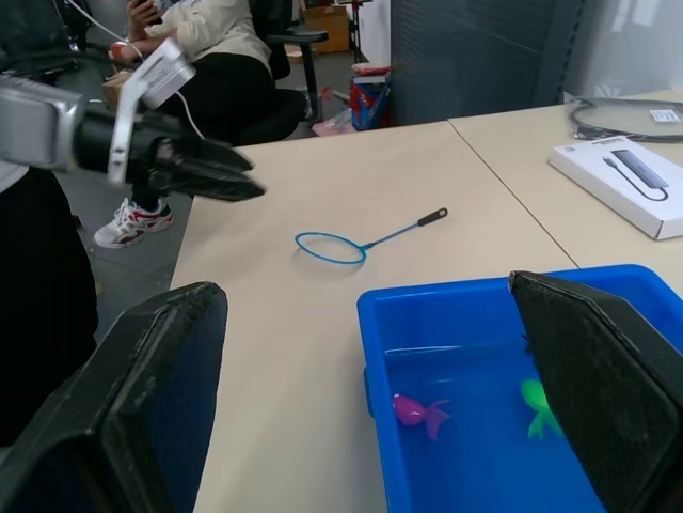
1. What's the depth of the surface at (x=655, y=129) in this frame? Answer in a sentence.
The surface at (x=655, y=129) sits 63.9 cm from the camera.
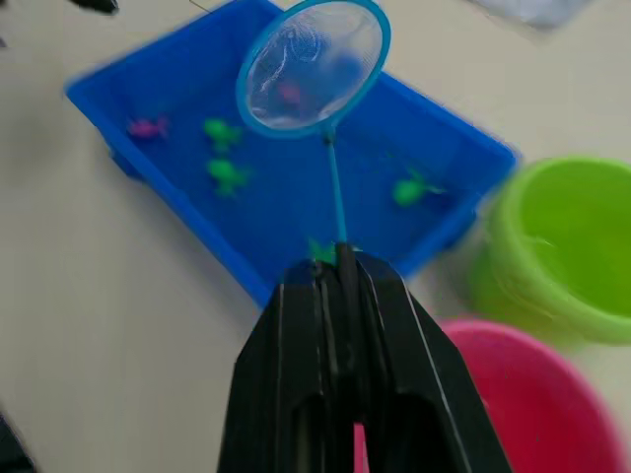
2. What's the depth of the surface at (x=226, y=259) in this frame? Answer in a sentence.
The surface at (x=226, y=259) sits 25.1 cm from the camera.
